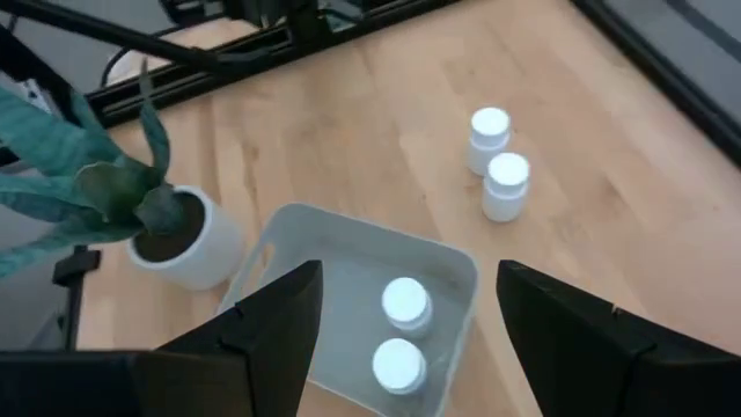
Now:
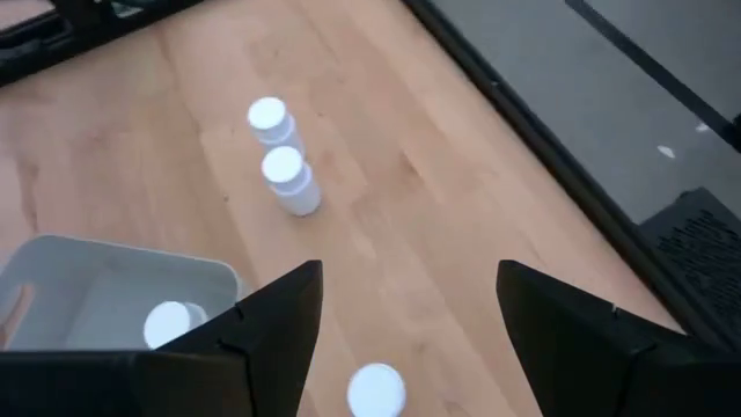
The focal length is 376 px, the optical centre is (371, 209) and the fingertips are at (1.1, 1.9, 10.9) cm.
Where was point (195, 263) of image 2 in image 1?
[436, 248]
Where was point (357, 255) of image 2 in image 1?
[558, 268]
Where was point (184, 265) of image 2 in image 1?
[423, 249]
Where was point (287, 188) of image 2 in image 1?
[510, 191]
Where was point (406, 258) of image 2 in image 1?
[612, 279]
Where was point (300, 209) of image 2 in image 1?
[500, 215]
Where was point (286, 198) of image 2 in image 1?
[499, 202]
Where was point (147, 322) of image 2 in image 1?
[385, 293]
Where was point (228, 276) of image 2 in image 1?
[469, 265]
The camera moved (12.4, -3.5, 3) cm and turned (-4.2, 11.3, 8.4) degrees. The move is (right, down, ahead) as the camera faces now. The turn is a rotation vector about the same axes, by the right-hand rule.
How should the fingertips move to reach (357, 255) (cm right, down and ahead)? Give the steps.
Match in image 1: (558, 268)
Lens distortion: small
Corrected for the turn = (558, 268) rotated by (4.2, -11.3, -8.4) degrees = (476, 216)
Parallax in x = 476 − 357 = 119 px
Pixels from centre = 476 − 371 = 105 px
Depth = (focal length × move right − pixels from centre × move ahead) ÷ parallax = (376 × 12.4 − 105 × 3) ÷ 119 = (4662.4 − 315) ÷ 119 = 4347.4 ÷ 119 = 36.5 cm
Right of the camera = (x − centre x) × depth ÷ focal length = (357 − 371) × 36.5 ÷ 376 = -1.4 cm
Down from the camera = (y − centre y) × depth ÷ focal length = (255 − 209) × 36.5 ÷ 376 = 4.5 cm
From the fingertips = (right, down, depth) − fingertips = (-1.4, 4.5, 36.5) − (1.1, 1.9, 10.9) = (-2.5, 2.6, 25.6) cm
Between the fingers? no
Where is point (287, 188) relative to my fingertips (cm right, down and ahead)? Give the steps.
Match in image 1: (510, 191)
Lens distortion: small
Corrected for the turn = (510, 191) rotated by (4.2, -11.3, -8.4) degrees = (426, 151)
Parallax in x = 426 − 287 = 139 px
Pixels from centre = 426 − 371 = 55 px
Depth = (focal length × move right − pixels from centre × move ahead) ÷ parallax = (376 × 12.4 − 55 × 3) ÷ 139 = (4662.4 − 165) ÷ 139 = 4497.4 ÷ 139 = 32.4 cm
Right of the camera = (x − centre x) × depth ÷ focal length = (287 − 371) × 32.4 ÷ 376 = -7.2 cm
Down from the camera = (y − centre y) × depth ÷ focal length = (188 − 209) × 32.4 ÷ 376 = -1.8 cm
From the fingertips = (right, down, depth) − fingertips = (-7.2, -1.8, 32.4) − (1.1, 1.9, 10.9) = (-8.3, -3.7, 21.5) cm
Between the fingers? no
